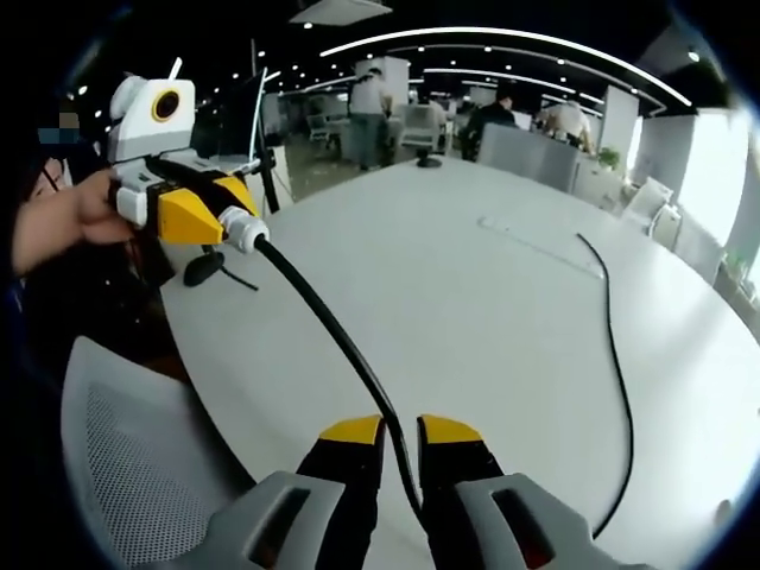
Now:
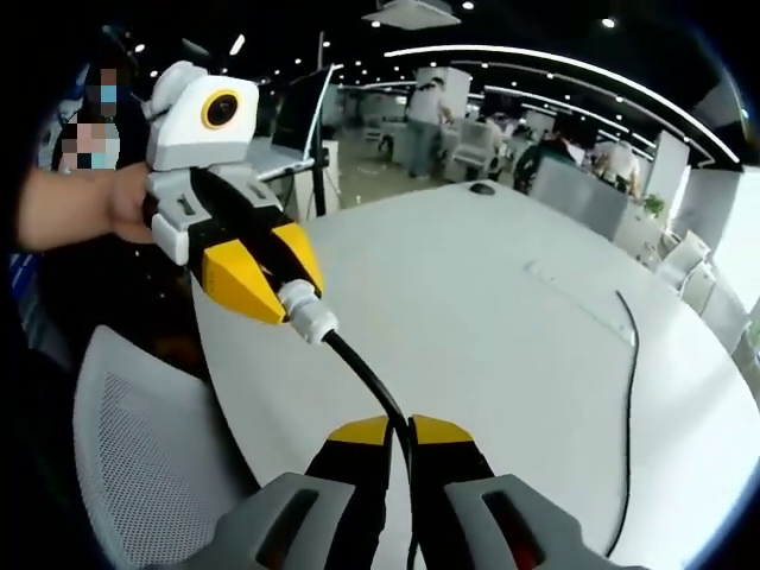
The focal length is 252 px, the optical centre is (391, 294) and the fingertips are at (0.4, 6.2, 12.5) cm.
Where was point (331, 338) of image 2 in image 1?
[269, 253]
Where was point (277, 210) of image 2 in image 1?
[217, 172]
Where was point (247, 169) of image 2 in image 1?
[192, 152]
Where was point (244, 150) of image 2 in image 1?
[188, 137]
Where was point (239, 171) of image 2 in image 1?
[185, 154]
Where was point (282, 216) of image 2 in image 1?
[221, 174]
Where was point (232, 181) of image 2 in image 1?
[179, 161]
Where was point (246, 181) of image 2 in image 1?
[191, 159]
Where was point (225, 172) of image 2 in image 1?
[173, 156]
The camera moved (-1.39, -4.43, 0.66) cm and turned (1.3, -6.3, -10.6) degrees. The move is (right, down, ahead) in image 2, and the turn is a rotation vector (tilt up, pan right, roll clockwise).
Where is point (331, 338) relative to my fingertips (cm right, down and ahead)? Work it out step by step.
Match in image 1: (269, 253)
Lens distortion: small
Corrected for the turn = (269, 253) rotated by (-1.3, 6.3, 10.6) degrees = (310, 242)
Disparity in y = 242 - 338 = -96 px
Pixels from centre = 242 - 294 = -52 px
Depth = (focal length * move down - pixels from centre * move ahead) / disparity = (252 * (-4.43) - (-52) * 0.66) / (-96) = (-1116.36 - (-34.32)) / (-96) = -1082.04 / (-96) = 11.3 cm
Right of the camera = (x - centre x) * depth / focal length = (331 - 391) * 11.3 / 252 = -2.7 cm
Down from the camera = (y - centre y) * depth / focal length = (338 - 294) * 11.3 / 252 = 2.0 cm
Offset = (right, down, depth) - fingertips = (-2.7, 2.0, 11.3) - (0.4, 6.2, 12.5) = (-3.1, -4.2, -1.2) cm
Between the fingers? no
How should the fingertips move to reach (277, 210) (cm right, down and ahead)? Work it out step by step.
Match in image 1: (217, 172)
Lens distortion: too large to triangulate
Depth ≈ 13.7 cm
Right of the camera ≈ -7.0 cm
Down from the camera ≈ -5.2 cm
Offset = (right, down, depth) - fingertips = (-7.0, -5.2, 13.7) - (0.4, 6.2, 12.5) = (-7.4, -11.4, 1.2) cm
Between the fingers? no
